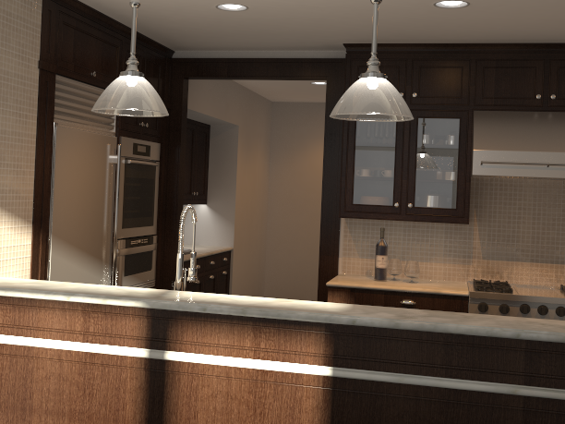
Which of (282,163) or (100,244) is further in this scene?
(282,163)

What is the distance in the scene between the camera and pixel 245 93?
8580 millimetres

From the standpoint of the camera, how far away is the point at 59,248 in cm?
471

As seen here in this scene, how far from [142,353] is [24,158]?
1.72m

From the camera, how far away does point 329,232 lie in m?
6.22

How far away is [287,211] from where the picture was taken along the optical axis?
988 centimetres

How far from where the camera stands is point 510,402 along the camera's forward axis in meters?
2.77

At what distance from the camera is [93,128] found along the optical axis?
512cm

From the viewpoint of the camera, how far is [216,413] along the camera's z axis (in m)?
2.98

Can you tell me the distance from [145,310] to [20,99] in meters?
1.74

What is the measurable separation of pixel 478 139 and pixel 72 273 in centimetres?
278

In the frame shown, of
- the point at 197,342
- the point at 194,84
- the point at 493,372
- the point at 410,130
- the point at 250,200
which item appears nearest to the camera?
the point at 493,372

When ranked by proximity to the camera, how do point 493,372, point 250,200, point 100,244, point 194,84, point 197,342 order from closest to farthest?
point 493,372, point 197,342, point 100,244, point 194,84, point 250,200

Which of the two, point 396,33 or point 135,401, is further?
point 396,33

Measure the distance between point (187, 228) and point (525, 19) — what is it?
457 cm

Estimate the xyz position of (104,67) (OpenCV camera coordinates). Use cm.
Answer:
(-116, -94, 522)

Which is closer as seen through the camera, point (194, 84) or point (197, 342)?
point (197, 342)

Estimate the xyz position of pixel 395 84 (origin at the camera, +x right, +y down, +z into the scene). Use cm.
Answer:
(80, -91, 581)

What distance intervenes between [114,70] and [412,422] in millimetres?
3415

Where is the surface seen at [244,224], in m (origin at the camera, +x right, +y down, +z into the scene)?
(-0.42, 0.13, 8.82)

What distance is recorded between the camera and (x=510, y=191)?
5.95 metres

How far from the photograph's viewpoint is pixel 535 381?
2.75 metres

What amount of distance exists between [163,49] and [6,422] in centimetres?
372
